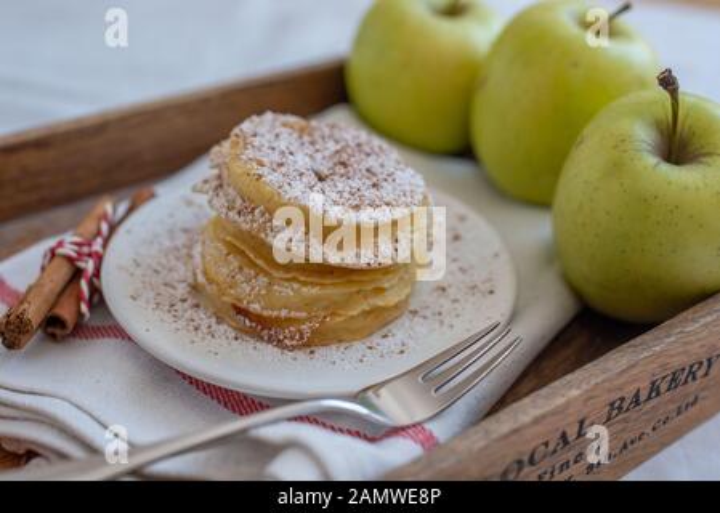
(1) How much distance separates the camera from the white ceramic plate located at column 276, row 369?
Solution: about 0.523 metres
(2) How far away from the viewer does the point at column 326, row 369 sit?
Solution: about 0.526 metres
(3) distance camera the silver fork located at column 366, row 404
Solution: about 0.508 metres
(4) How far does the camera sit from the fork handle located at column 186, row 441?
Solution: about 0.467 metres
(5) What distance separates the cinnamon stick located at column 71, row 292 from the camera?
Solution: about 0.566 metres
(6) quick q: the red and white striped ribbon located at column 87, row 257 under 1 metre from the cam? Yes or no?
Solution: yes
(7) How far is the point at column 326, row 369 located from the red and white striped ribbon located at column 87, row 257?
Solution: about 0.117 metres
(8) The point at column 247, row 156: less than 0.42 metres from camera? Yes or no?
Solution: no
